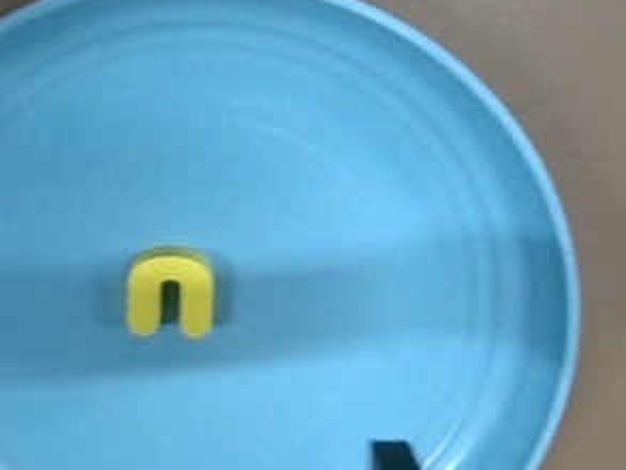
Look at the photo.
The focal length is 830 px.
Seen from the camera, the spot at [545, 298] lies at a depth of 0.23 m.
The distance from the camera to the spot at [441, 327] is 0.24 m.
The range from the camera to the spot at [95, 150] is 0.21 m.
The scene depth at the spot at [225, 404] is 0.25 m.
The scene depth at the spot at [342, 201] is 0.23 m.
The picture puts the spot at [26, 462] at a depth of 0.24 m.
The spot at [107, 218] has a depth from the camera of 0.22 m.
